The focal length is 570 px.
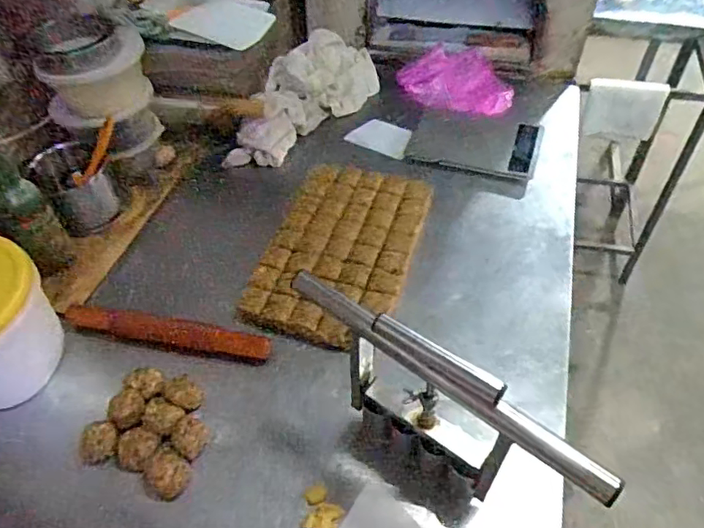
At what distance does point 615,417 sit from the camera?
1.670m

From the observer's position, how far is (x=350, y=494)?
0.643 m

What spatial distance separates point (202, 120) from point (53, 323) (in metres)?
0.484

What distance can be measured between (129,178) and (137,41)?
253 millimetres

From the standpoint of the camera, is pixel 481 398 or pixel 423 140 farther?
pixel 423 140

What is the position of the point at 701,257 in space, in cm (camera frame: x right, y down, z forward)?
(136.4, -2.7, 224.8)

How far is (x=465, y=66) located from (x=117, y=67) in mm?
704

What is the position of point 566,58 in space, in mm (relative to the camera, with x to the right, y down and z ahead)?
(450, -433, 1203)

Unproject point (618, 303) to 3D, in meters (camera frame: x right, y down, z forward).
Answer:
(0.908, 0.133, 1.951)

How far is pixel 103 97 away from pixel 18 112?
144mm

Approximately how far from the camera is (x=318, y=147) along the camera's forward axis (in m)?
1.103

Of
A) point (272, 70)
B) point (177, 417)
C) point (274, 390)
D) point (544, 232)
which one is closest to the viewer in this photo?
point (177, 417)

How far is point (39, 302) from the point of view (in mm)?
746

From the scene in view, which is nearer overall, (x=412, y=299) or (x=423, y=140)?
(x=412, y=299)

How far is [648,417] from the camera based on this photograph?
1.618m

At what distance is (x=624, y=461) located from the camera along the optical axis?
61.38 inches

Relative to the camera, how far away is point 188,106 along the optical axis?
1.078 meters

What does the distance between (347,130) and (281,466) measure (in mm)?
693

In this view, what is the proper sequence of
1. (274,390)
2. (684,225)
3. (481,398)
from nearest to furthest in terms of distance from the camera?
(481,398) → (274,390) → (684,225)

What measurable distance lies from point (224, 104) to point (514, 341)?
69.7cm

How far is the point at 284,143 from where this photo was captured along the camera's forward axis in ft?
3.564

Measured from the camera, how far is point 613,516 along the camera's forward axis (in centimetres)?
140.6
